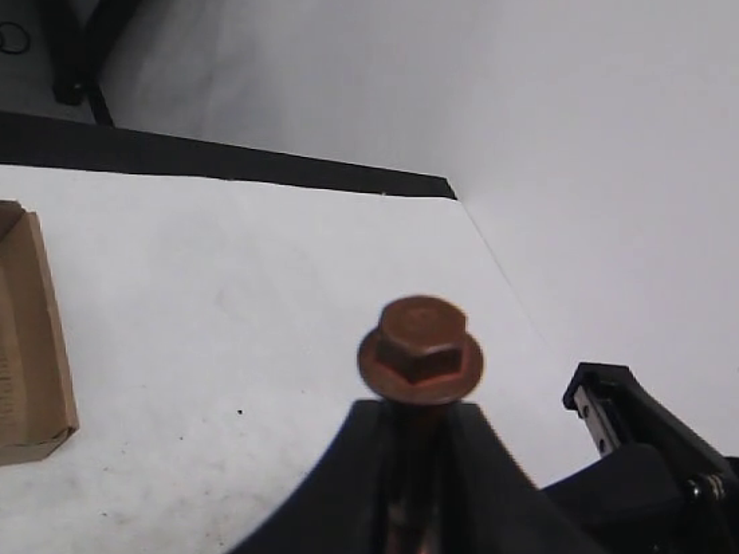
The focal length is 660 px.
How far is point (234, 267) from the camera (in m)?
0.560
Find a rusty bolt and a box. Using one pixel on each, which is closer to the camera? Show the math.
Rusty bolt: pixel (421, 360), depth ≈ 9.7 cm
Box: pixel (27, 413), depth ≈ 38.6 cm
Compare the depths: 9.7 < 38.6
Answer: rusty bolt
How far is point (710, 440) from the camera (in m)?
0.718
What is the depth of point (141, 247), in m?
0.510
